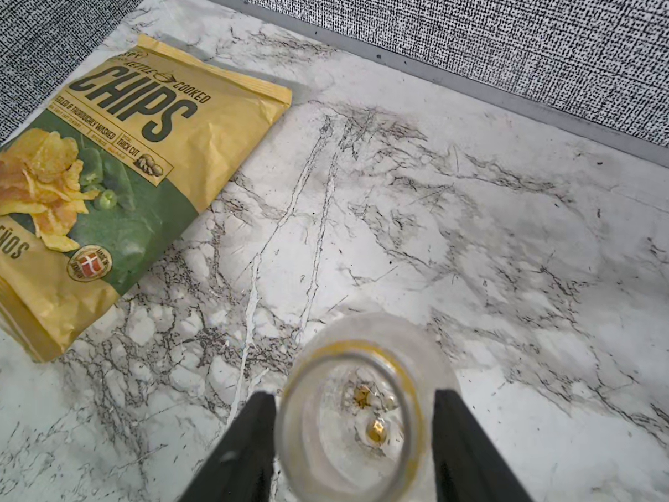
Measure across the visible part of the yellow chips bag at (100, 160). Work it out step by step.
Actual size ≈ 15.3 cm
Edges: (48, 105), (175, 238)
Apparent size = √((175 − 48)² + (238 − 105)²) = 184 px
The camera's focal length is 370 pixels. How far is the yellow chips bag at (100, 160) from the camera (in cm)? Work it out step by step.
Depth = focal length × actual size ÷ apparent size = 370 × 15.3 ÷ 184 = 30.8 cm
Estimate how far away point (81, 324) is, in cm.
26.6
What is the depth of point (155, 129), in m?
0.322
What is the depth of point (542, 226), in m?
0.321
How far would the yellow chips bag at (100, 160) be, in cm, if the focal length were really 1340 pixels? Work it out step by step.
Depth = focal length × actual size ÷ apparent size = 1340 × 15.3 ÷ 184 = 111.4 cm
